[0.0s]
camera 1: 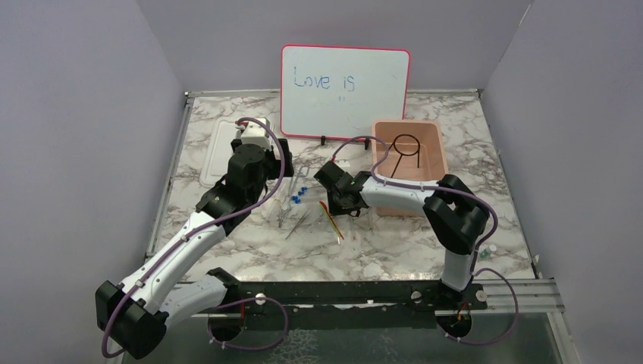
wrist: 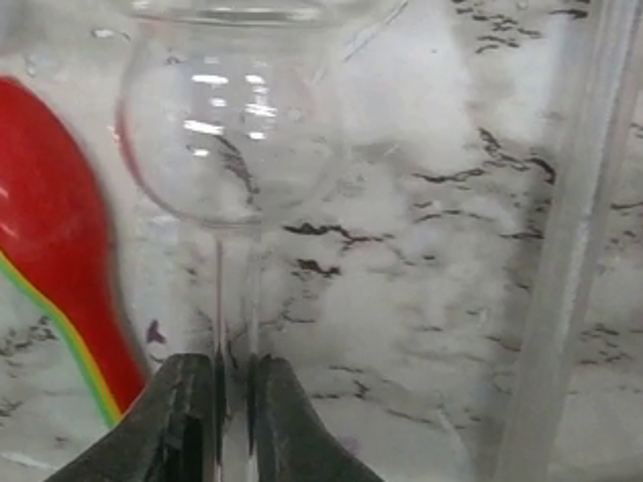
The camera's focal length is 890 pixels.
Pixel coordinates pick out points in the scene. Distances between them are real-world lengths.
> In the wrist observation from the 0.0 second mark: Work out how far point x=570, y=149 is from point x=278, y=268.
It comes to 4.8 cm.
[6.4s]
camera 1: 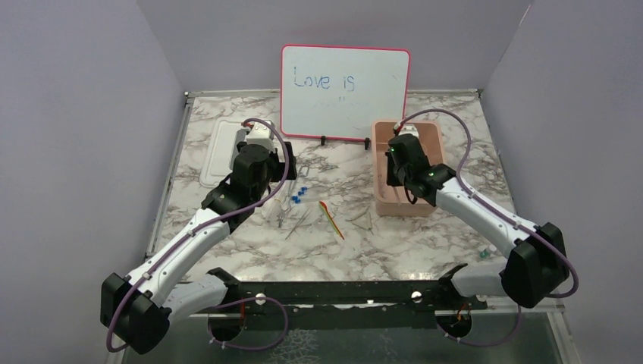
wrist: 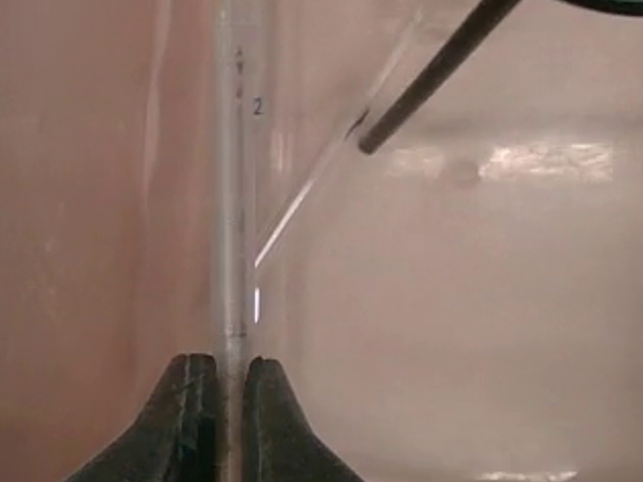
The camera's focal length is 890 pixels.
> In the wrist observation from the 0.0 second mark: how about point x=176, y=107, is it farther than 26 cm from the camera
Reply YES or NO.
NO
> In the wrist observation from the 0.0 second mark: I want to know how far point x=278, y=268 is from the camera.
Roughly 14.3 cm from the viewpoint.
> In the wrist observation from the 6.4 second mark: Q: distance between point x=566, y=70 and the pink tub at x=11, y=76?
Straight line: 18.3 cm.
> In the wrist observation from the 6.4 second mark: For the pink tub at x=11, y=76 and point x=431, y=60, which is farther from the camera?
Point x=431, y=60 sits farther back.
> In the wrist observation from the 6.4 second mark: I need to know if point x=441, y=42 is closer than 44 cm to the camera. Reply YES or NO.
YES
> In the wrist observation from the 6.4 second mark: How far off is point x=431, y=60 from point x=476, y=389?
10.0 cm or so.
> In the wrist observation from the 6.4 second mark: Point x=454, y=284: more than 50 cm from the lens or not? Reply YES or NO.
NO
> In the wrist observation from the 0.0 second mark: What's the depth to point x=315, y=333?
The camera is 14.8 cm from point x=315, y=333.
